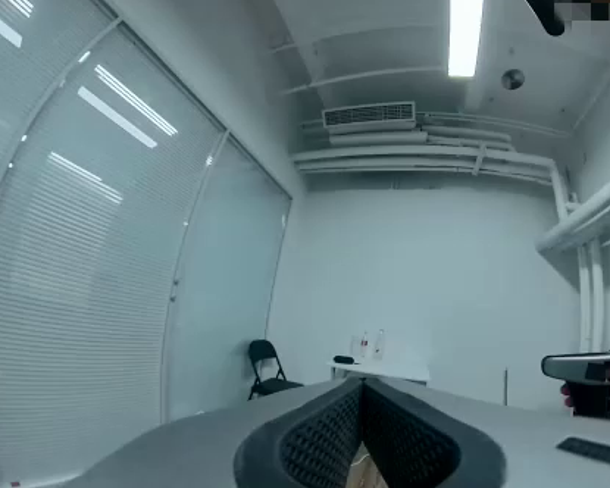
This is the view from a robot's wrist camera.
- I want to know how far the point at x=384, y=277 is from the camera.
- 7.0 ft.
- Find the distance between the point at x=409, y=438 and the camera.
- 0.2 ft.
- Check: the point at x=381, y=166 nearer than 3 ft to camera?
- No.
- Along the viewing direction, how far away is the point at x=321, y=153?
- 7.8 ft.
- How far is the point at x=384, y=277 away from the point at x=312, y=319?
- 2.9 ft.
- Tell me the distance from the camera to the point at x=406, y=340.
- 6.0 ft.
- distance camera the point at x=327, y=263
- 8.0 ft.
